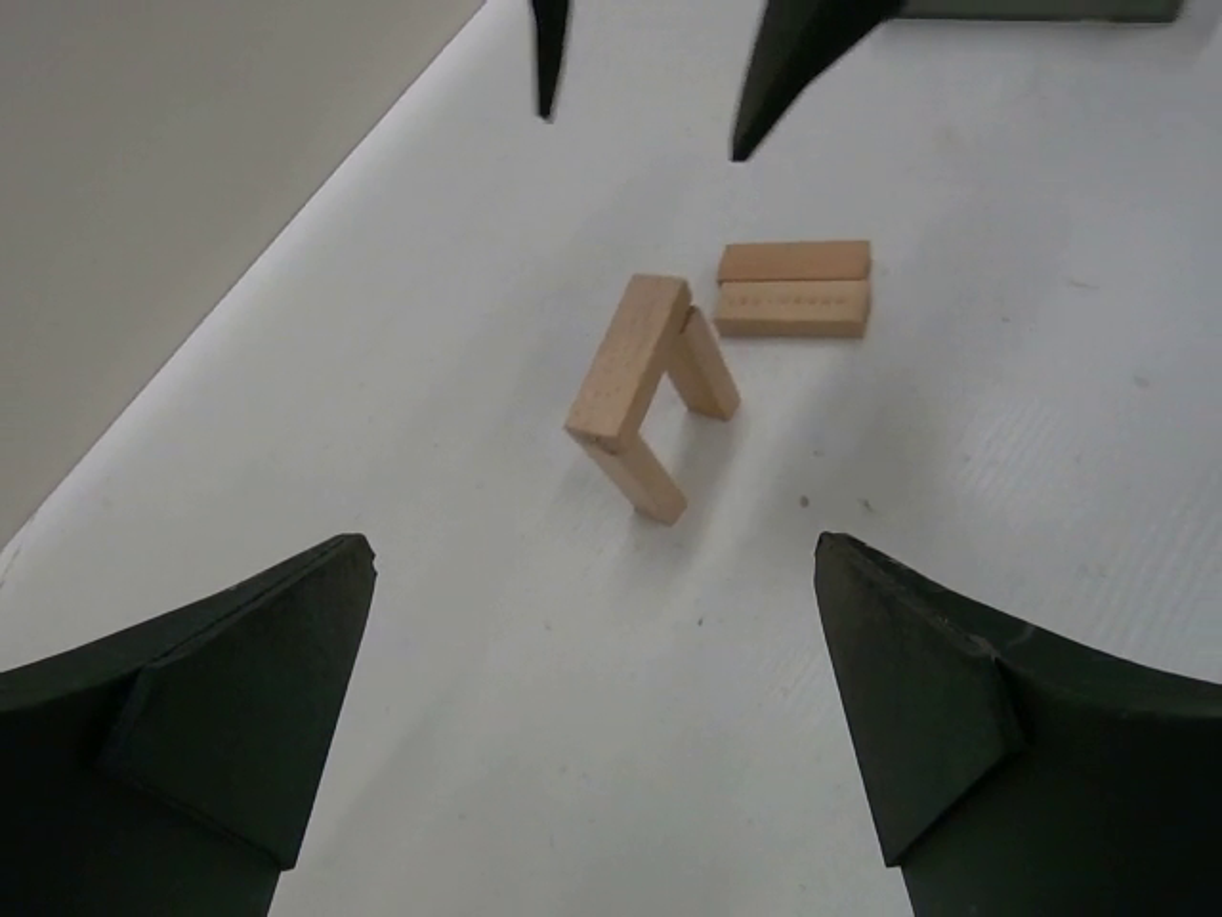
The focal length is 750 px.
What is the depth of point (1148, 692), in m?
0.068
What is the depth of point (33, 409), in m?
0.520
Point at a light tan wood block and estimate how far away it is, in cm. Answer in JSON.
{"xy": [833, 306], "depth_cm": 35.7}
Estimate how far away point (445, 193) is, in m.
0.533
